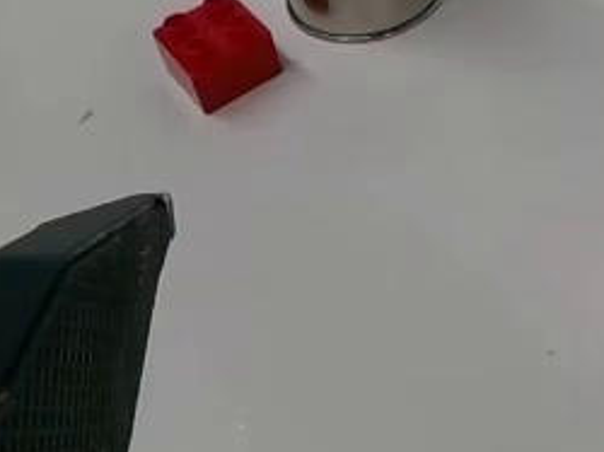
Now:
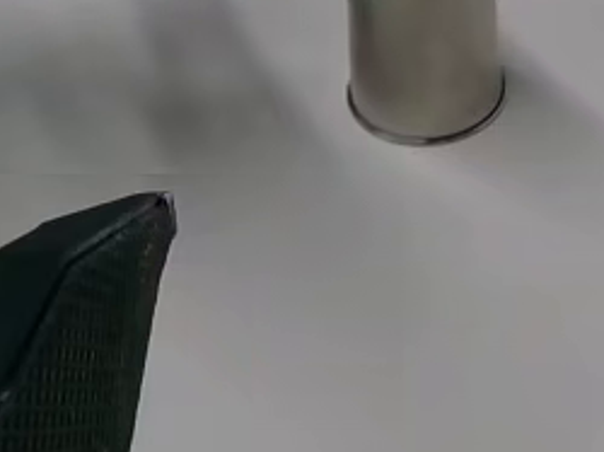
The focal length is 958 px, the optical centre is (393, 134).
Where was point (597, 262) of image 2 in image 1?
out of view
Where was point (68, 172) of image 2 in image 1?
out of view
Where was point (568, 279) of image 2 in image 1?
out of view
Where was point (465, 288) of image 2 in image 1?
out of view
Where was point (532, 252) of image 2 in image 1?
out of view
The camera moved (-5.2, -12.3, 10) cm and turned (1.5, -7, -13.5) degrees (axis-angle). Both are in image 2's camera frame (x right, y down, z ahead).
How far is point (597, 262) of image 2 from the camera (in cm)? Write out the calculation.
Match in image 1: out of view, so can't triangulate
Depth by eye ≈ 28.7 cm
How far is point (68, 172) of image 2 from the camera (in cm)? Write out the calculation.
Match in image 1: out of view, so can't triangulate
Depth by eye ≈ 32.6 cm
